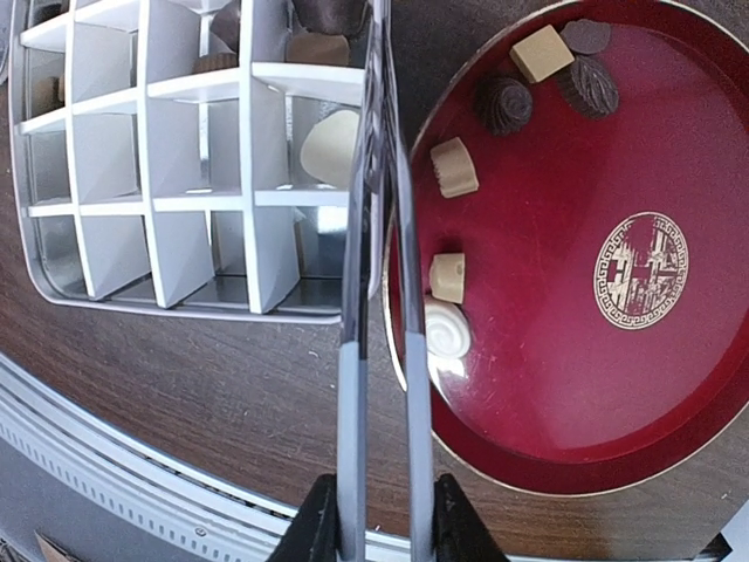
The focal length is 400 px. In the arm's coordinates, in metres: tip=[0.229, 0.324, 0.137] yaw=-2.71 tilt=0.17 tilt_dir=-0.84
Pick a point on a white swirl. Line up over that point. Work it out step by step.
White swirl: pixel (448, 334)
Spot straight below the gripper: (395, 342)
Gap right in the image ≈ 0.026 m
Gap up in the image ≈ -0.001 m
Image right, in the arm's axes = (cos(yaw), sin(yaw)) = (cos(-2.71), sin(-2.71)) = (-0.908, -0.418)
Image up, in the arm's axes = (-sin(yaw), cos(yaw)) = (0.418, -0.908)
Move = gap right * image right + gap up * image up = 0.026 * (-0.908, -0.418) + (-0.001) * (0.418, -0.908) = (-0.024, -0.010) m
New position = tip + move = (0.229, 0.324) + (-0.024, -0.010) = (0.205, 0.314) m
Length of the move = sqrt((-0.024)^2 + (-0.010)^2) = 0.026 m
Already lined up (within 0.02 m)? 0.026 >= 0.02, so no
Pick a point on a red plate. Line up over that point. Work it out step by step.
Red plate: pixel (604, 368)
Spot straight below the gripper: (395, 342)
Gap right in the image ≈ 0.129 m
Gap up in the image ≈ -0.034 m
Image right, in the arm's axes = (cos(yaw), sin(yaw)) = (cos(-2.71), sin(-2.71)) = (-0.908, -0.418)
Image up, in the arm's axes = (-sin(yaw), cos(yaw)) = (0.418, -0.908)
Move = gap right * image right + gap up * image up = 0.129 * (-0.908, -0.418) + (-0.034) * (0.418, -0.908) = (-0.131, -0.023) m
New position = tip + move = (0.229, 0.324) + (-0.131, -0.023) = (0.098, 0.301) m
Length of the move = sqrt((-0.131)^2 + (-0.023)^2) = 0.133 m
Already lined up (within 0.02 m)? 0.133 >= 0.02, so no
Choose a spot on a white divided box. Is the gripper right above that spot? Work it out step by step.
White divided box: pixel (167, 198)
Spot straight below the gripper: (395, 342)
Gap right in the image ≈ -0.086 m
Gap up in the image ≈ 0.074 m
Image right, in the arm's axes = (cos(yaw), sin(yaw)) = (cos(-2.71), sin(-2.71)) = (-0.908, -0.418)
Image up, in the arm's axes = (-sin(yaw), cos(yaw)) = (0.418, -0.908)
Move = gap right * image right + gap up * image up = -0.086 * (-0.908, -0.418) + 0.074 * (0.418, -0.908) = (0.109, -0.031) m
New position = tip + move = (0.229, 0.324) + (0.109, -0.031) = (0.338, 0.293) m
Length of the move = sqrt(0.109^2 + (-0.031)^2) = 0.113 m
Lined up (within 0.02 m)? 0.113 >= 0.02, so no
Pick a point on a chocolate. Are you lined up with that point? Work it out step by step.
Chocolate: pixel (503, 102)
Spot straight below the gripper: (395, 342)
Gap right in the image ≈ 0.050 m
Gap up in the image ≈ 0.110 m
Image right, in the arm's axes = (cos(yaw), sin(yaw)) = (cos(-2.71), sin(-2.71)) = (-0.908, -0.418)
Image up, in the arm's axes = (-sin(yaw), cos(yaw)) = (0.418, -0.908)
Move = gap right * image right + gap up * image up = 0.050 * (-0.908, -0.418) + 0.110 * (0.418, -0.908) = (0.001, -0.121) m
New position = tip + move = (0.229, 0.324) + (0.001, -0.121) = (0.230, 0.203) m
Length of the move = sqrt(0.001^2 + (-0.121)^2) = 0.121 m
Lined up (within 0.02 m)? 0.121 >= 0.02, so no
